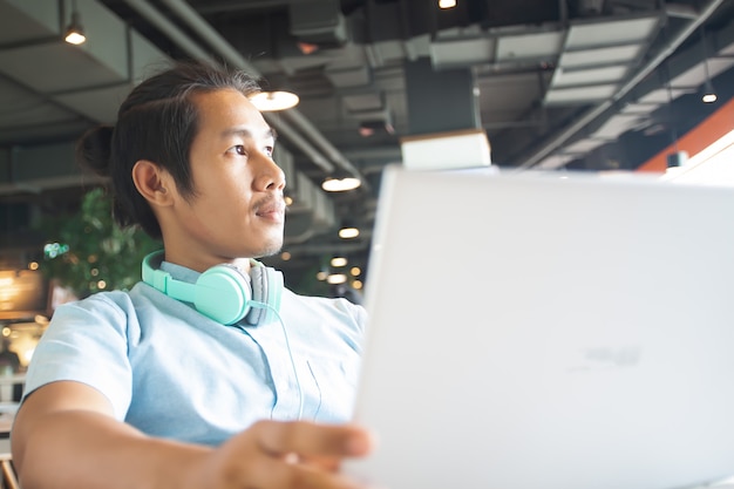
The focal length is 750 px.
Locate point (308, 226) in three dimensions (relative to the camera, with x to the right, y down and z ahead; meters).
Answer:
(-1.08, -0.33, 13.95)

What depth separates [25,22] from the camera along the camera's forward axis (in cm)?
493

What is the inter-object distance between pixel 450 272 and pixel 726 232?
1.17ft

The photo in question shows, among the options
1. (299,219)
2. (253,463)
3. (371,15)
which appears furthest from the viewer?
(299,219)

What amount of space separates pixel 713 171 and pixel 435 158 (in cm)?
216

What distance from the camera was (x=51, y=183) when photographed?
9.54m

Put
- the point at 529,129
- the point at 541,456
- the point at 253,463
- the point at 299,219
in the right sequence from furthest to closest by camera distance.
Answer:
the point at 299,219 > the point at 529,129 > the point at 541,456 > the point at 253,463

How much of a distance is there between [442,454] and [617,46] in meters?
6.22

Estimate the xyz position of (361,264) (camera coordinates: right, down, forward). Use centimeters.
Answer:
(-15, 56, 2086)

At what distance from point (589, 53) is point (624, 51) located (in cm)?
29

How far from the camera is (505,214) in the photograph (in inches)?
25.7

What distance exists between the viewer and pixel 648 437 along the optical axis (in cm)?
77

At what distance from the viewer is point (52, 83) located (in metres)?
6.11

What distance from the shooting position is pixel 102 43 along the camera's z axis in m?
5.59

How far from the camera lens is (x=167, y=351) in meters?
1.22

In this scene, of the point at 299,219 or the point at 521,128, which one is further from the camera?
the point at 299,219

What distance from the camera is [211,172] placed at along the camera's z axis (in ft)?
4.55

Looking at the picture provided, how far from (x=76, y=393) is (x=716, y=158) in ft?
18.4

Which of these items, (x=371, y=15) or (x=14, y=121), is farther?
(x=14, y=121)

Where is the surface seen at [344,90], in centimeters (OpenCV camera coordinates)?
(-25, -165, 804)

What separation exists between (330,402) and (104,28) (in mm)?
5042

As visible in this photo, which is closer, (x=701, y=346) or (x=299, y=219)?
(x=701, y=346)

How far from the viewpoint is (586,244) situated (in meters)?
0.70
